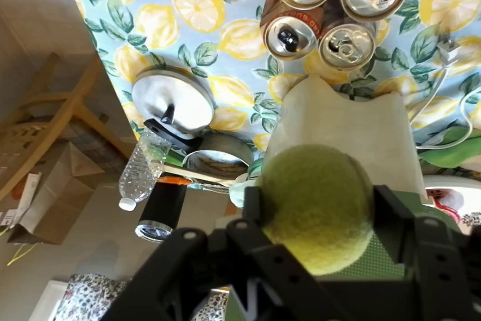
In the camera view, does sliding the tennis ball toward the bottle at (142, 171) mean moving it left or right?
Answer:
left
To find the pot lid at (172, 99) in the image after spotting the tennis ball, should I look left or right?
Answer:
left
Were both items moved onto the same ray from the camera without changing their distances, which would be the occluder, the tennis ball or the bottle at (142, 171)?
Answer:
the tennis ball
